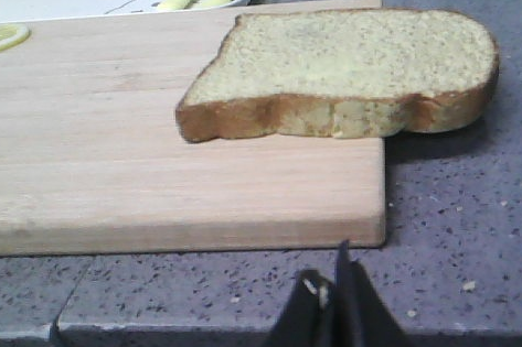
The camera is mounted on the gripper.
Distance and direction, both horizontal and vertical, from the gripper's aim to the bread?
Right: 0.5 cm, up: 1.9 cm.
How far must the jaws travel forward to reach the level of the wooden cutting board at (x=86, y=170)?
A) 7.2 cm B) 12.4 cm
B
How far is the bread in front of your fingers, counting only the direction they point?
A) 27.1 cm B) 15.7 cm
B
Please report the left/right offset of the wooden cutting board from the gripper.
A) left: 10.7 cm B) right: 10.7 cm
A
